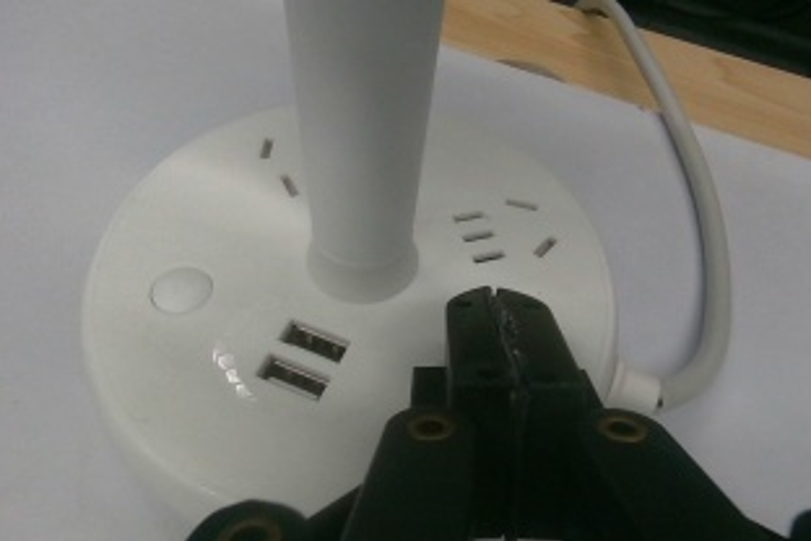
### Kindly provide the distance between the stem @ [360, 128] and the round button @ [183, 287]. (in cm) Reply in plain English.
I'd say 5.7 centimetres.

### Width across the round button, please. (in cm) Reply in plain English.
That'd be about 1.2 centimetres.

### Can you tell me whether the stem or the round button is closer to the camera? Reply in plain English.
the stem

